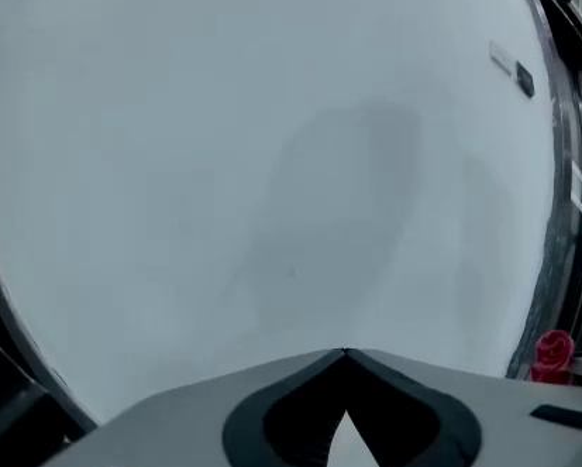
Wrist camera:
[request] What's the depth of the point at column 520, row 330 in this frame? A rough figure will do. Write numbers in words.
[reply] thirty centimetres
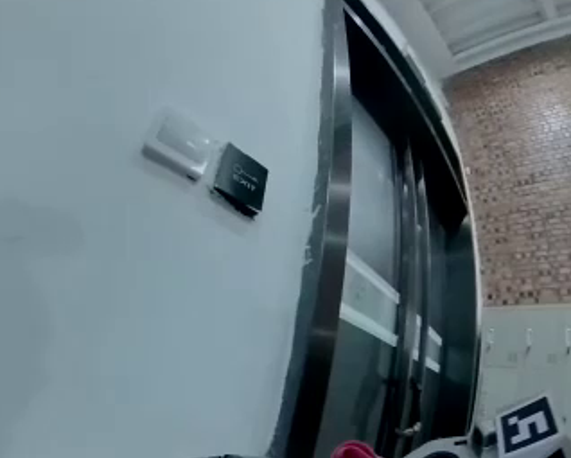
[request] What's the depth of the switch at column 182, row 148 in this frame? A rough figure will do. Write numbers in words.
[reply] thirty-four centimetres
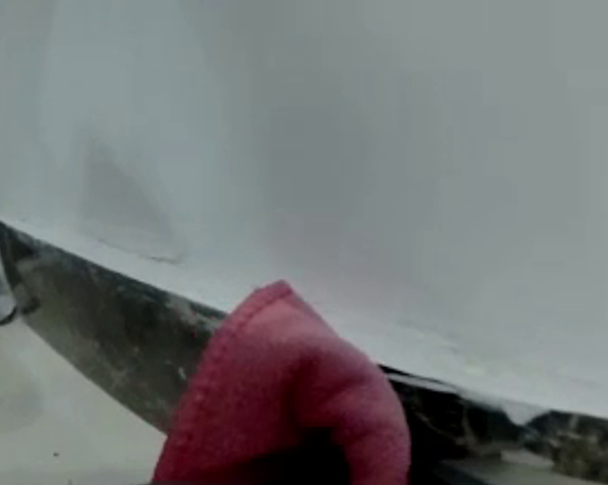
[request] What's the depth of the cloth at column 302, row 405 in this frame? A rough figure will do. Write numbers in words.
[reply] nine centimetres
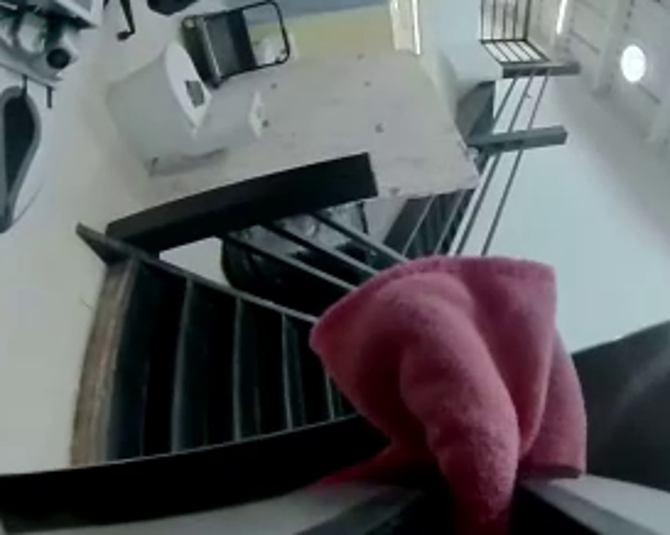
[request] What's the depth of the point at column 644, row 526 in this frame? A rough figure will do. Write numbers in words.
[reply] five centimetres
